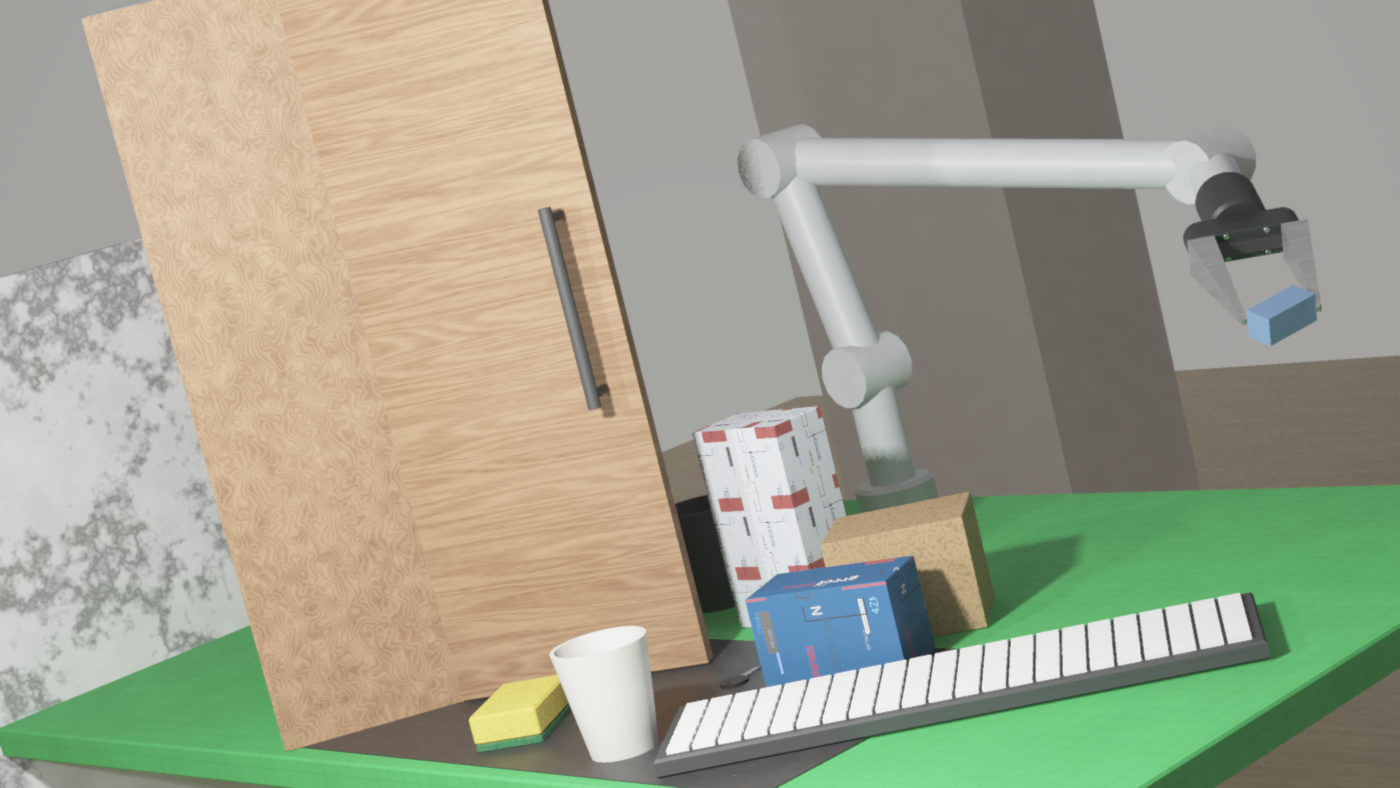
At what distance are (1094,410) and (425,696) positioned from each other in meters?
2.822

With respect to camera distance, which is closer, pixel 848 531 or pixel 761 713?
pixel 761 713

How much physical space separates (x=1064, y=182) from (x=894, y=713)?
72.8 centimetres

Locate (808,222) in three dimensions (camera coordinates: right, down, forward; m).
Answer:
(0.102, -0.161, 2.483)

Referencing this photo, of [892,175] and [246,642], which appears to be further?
[246,642]

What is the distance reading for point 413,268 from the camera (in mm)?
2140

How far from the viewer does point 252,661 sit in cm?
258.6

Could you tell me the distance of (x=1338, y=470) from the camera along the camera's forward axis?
229.19 inches

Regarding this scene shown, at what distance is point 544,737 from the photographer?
2.039 meters

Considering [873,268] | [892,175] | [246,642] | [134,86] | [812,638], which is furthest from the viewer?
[873,268]

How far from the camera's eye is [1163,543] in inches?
85.65

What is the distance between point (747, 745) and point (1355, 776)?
231.5 cm

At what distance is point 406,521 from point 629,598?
20.3 cm

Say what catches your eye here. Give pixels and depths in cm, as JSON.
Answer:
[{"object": "cup", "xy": [610, 691], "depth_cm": 192.1}, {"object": "key", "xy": [738, 679], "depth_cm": 206.6}]

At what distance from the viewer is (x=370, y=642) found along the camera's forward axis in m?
2.204

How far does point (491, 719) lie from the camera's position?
204.1 centimetres

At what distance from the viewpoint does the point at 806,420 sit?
7.152 ft

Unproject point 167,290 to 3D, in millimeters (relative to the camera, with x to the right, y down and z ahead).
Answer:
(-432, -84, 2143)
